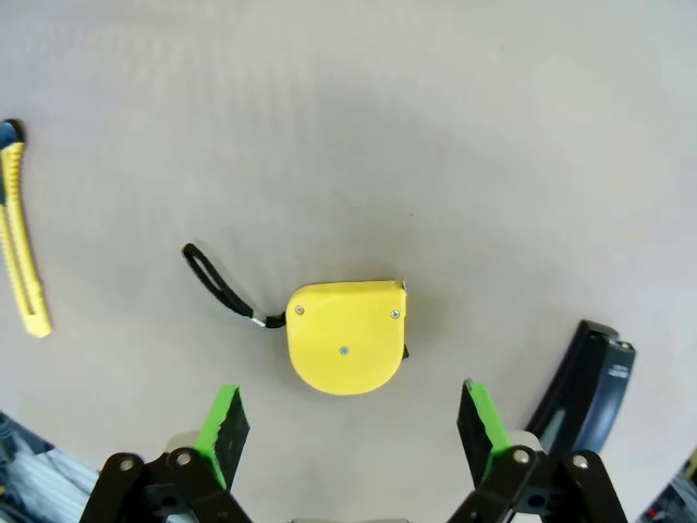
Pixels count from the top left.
Query: For the small yellow tape measure @ [343, 339] and point [294, 458], whose distance to the camera is larger?
Result: Point [294, 458].
Query: If you stretched a string from the small yellow tape measure @ [343, 339] straight to point [76, 426], how long would it be? [meters]
Result: 0.231m.
Query: whats closer to the camera point [455, 455] or the black stapler @ [583, 372]
Result: The black stapler @ [583, 372].
Query: I'd like to know the distance between point [455, 455] and the black stapler @ [583, 372]. [meters]
Result: 0.102m.
Query: From this vantage point, how far off is point [449, 328]? [meters]
Result: 0.213m.
Query: For my depth test, please say which of point [94, 108] and point [76, 426] is the farther object.
Result: Point [76, 426].
Query: What's the distance between point [675, 166] and point [449, 328]? [meters]
Result: 0.188m.
Query: depth of point [675, 166]
[meters]
Result: 0.186m.
